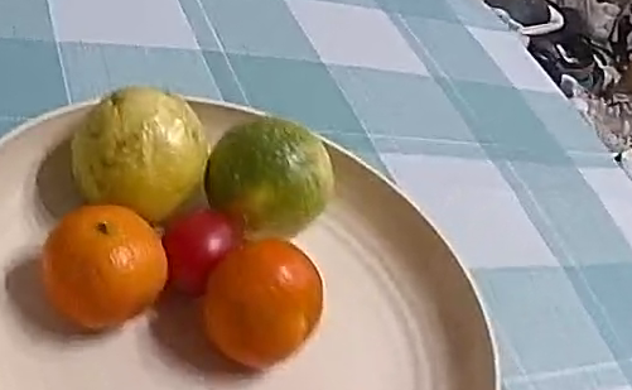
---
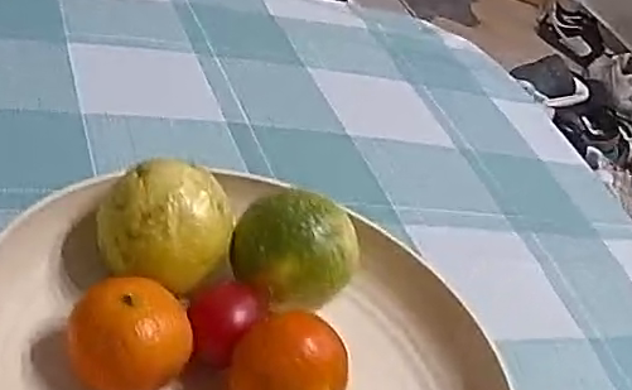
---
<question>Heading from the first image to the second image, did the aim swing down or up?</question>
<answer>up</answer>
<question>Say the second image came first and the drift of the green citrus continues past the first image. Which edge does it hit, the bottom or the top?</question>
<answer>the top</answer>
